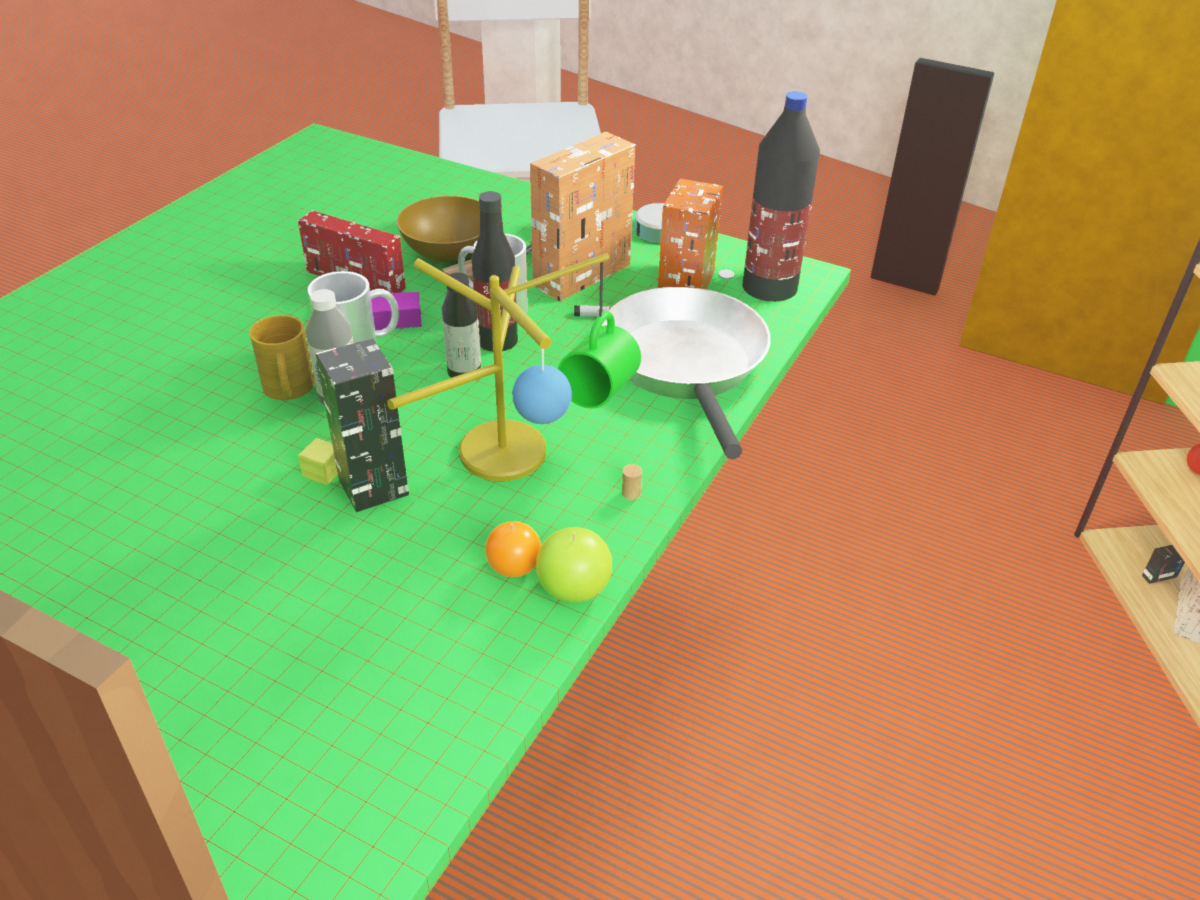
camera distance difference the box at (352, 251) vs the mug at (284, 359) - 23 cm
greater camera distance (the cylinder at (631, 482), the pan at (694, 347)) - The pan
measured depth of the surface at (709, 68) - 407 cm
